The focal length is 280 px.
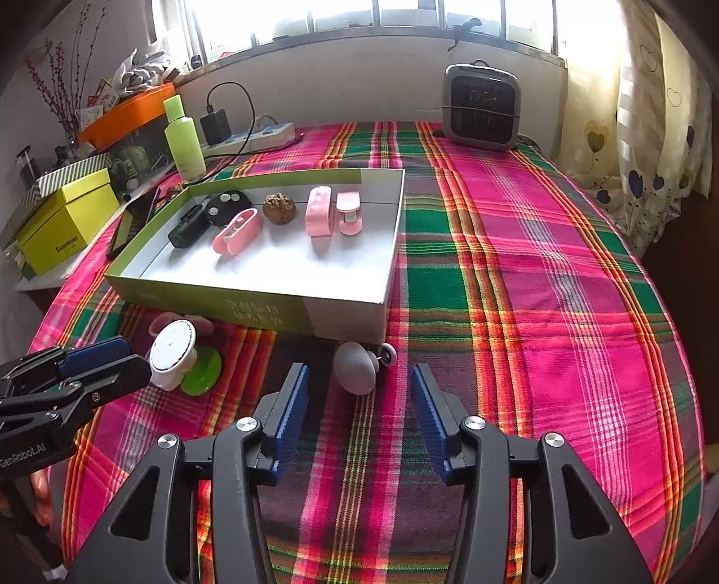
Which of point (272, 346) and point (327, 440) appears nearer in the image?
point (327, 440)

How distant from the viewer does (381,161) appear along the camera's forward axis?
301 millimetres

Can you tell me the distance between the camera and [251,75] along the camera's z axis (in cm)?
44.4

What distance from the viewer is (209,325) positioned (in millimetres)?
155

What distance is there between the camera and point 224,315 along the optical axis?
0.512ft

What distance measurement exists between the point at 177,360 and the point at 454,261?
180 millimetres

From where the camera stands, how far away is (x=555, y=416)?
4.20 inches

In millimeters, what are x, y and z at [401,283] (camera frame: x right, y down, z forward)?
(28, -11, 175)

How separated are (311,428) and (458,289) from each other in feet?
0.393

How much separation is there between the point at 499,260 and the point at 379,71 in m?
0.526

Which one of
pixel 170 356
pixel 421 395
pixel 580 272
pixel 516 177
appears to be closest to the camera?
pixel 421 395

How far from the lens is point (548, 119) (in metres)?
0.428

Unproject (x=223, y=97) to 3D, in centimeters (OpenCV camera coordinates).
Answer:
(-32.5, -49.7, 47.7)

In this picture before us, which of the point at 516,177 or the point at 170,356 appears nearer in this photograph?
the point at 170,356

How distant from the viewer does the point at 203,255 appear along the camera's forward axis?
21.7cm

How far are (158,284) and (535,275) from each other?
261 millimetres

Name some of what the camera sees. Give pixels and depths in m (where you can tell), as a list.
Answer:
- shallow green-and-white box (252, 310): 0.144 m
- yellow box (63, 229)
- grey heater (481, 108): 0.290 m

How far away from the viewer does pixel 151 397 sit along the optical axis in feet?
0.439
